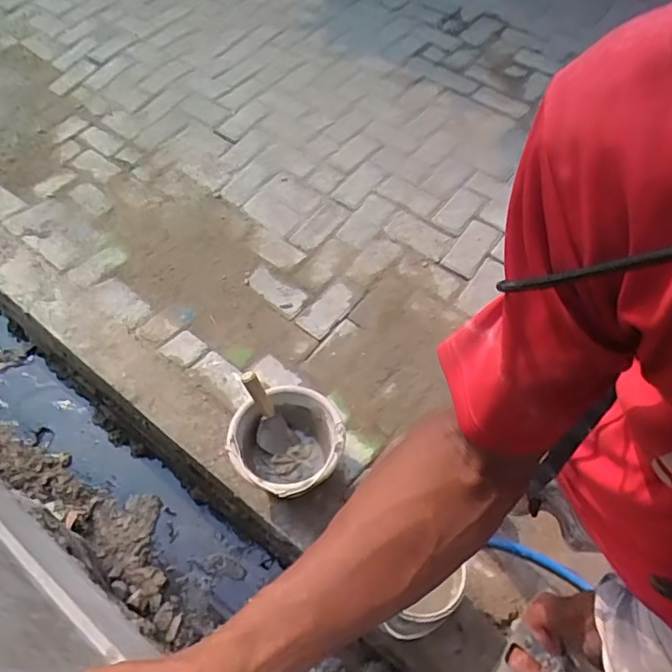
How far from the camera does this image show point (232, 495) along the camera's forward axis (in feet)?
4.236

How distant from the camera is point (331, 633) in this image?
35.4 centimetres

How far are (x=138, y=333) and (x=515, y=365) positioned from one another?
1.309 metres

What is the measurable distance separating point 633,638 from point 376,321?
3.225 ft

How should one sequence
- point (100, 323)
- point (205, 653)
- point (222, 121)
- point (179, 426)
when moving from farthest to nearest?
point (222, 121), point (100, 323), point (179, 426), point (205, 653)

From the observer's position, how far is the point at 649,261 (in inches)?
7.98

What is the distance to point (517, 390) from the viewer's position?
332 mm

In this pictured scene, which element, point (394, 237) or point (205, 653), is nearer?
point (205, 653)

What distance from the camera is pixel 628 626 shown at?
0.649m

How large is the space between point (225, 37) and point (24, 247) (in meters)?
1.043

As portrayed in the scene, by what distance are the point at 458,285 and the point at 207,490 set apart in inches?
33.81

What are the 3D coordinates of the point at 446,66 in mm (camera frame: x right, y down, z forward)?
(393, -959, 2010)

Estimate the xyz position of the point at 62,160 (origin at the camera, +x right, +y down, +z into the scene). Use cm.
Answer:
(-86.7, -55.6, 180.2)

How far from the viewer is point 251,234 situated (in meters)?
1.643

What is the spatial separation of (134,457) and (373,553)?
4.613 ft

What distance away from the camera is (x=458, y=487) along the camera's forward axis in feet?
1.265

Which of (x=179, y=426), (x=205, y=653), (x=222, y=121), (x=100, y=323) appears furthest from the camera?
(x=222, y=121)

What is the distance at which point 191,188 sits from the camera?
5.744 ft

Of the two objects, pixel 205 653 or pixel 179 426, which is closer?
pixel 205 653

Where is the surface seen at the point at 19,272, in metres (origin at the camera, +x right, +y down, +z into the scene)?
(-0.840, -0.169, 1.506)

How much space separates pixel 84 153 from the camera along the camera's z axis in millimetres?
1804

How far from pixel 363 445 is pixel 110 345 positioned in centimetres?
69.5

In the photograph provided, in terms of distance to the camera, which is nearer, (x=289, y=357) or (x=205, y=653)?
(x=205, y=653)
